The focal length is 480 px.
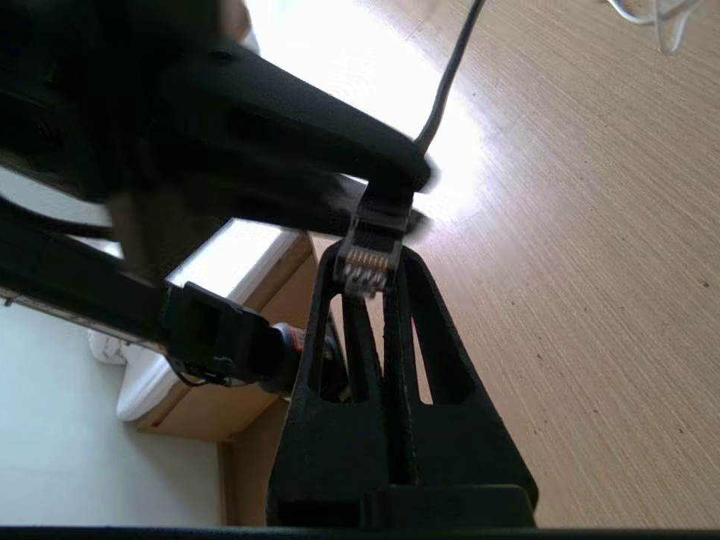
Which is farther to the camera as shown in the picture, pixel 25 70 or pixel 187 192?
pixel 187 192

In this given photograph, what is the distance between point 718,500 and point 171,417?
1.72 m

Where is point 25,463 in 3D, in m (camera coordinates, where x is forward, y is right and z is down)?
(1.368, -0.992, 0.575)

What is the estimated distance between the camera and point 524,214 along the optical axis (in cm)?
37.2

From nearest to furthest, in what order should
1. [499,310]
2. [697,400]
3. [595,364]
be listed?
[697,400] < [595,364] < [499,310]

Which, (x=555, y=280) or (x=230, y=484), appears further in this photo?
(x=230, y=484)

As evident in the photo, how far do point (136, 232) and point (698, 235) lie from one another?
28.7 centimetres

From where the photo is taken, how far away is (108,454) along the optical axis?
1.55 meters

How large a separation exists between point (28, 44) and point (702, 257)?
12.35 inches

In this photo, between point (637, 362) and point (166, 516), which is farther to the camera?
point (166, 516)

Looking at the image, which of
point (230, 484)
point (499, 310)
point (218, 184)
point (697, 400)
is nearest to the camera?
point (218, 184)

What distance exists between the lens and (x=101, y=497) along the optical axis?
1.46 metres

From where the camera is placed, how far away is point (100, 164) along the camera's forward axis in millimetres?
129

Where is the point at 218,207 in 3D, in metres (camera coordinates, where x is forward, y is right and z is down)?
(0.158, -0.047, -0.021)

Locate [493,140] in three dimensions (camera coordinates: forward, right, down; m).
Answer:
(0.422, 0.112, -0.110)

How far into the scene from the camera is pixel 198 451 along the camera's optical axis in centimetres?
178.7

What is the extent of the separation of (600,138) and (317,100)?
27.9cm

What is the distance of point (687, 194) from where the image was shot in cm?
28.9

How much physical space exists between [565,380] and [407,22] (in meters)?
0.47

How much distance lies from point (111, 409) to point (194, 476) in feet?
1.25

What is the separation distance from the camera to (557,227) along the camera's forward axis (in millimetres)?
347

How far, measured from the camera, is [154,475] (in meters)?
1.62

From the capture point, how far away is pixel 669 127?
1.019 ft
